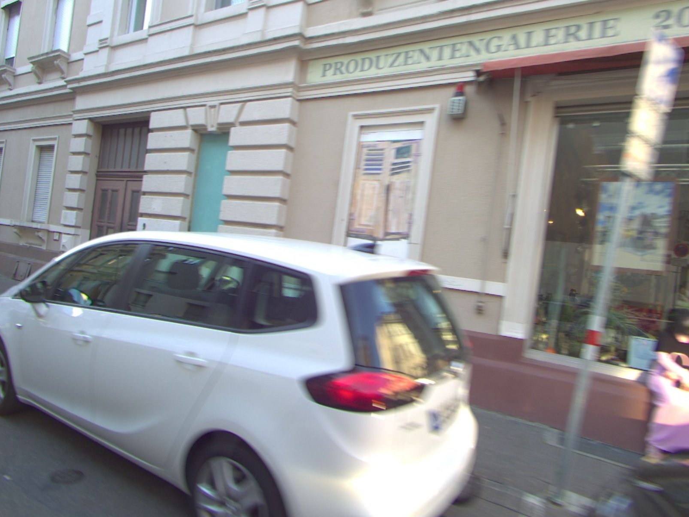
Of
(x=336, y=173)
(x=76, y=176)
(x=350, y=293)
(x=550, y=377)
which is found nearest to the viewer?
(x=350, y=293)

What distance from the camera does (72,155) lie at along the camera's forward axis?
9.91m

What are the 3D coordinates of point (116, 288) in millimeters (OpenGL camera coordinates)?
(-1513, -193, -2762)

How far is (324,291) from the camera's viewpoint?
80.9 inches

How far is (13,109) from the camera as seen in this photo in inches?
464

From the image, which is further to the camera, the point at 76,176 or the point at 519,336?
the point at 76,176

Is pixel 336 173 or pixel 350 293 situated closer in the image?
pixel 350 293

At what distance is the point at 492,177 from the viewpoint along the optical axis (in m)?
5.36

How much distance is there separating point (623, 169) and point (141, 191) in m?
8.80

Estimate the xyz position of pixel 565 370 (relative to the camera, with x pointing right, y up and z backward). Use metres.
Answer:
(2.53, -1.23, -4.92)

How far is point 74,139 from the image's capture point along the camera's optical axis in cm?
979

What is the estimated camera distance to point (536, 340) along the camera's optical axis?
550 cm

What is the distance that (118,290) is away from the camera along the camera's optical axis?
2760mm

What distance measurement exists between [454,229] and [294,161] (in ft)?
9.36

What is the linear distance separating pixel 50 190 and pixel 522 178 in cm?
1100

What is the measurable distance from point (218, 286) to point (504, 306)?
3895 millimetres

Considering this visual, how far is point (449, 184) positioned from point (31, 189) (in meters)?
11.2

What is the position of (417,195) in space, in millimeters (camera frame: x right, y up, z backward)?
(986, 819, -5842)

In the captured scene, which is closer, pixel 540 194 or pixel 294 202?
pixel 540 194

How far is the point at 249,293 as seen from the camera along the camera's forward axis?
7.40 ft

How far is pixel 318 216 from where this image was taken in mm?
6545

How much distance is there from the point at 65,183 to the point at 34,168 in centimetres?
211

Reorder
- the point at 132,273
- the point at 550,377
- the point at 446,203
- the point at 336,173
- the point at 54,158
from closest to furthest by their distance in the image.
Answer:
the point at 132,273 < the point at 550,377 < the point at 446,203 < the point at 336,173 < the point at 54,158
